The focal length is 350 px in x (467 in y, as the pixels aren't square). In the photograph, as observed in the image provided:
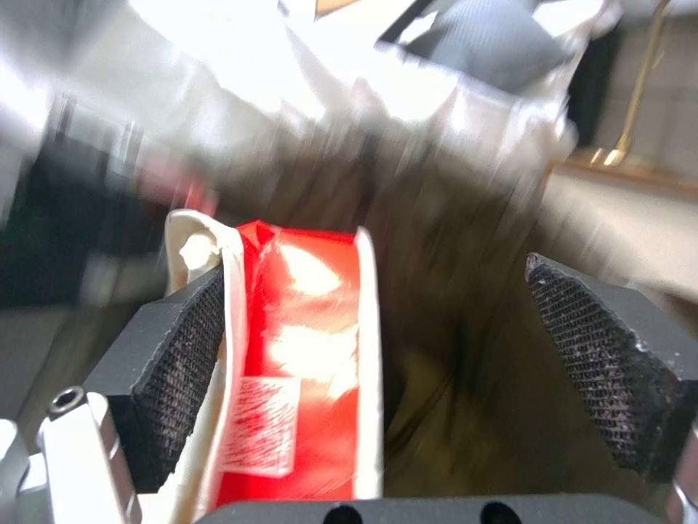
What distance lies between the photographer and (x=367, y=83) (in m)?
0.609

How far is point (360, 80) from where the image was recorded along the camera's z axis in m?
0.597
